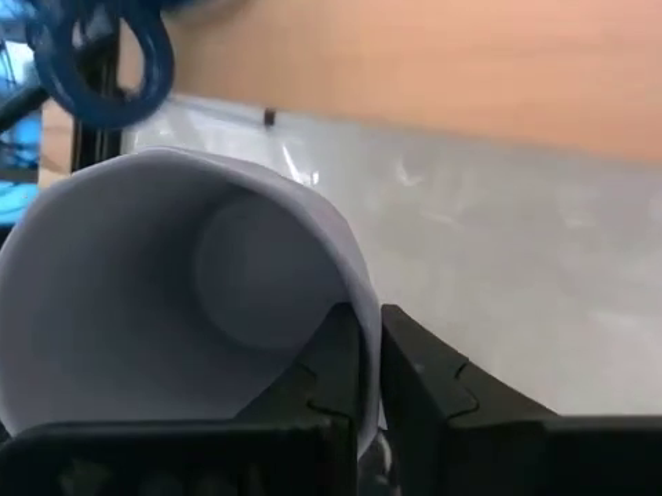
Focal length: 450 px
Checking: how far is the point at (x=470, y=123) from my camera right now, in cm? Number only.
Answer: 16.6
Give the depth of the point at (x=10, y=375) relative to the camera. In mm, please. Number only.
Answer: 101
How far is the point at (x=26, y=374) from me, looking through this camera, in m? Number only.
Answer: 0.105
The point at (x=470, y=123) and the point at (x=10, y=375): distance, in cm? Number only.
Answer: 16.0
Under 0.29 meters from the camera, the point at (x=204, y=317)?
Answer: yes
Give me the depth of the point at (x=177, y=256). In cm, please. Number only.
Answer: 15.0
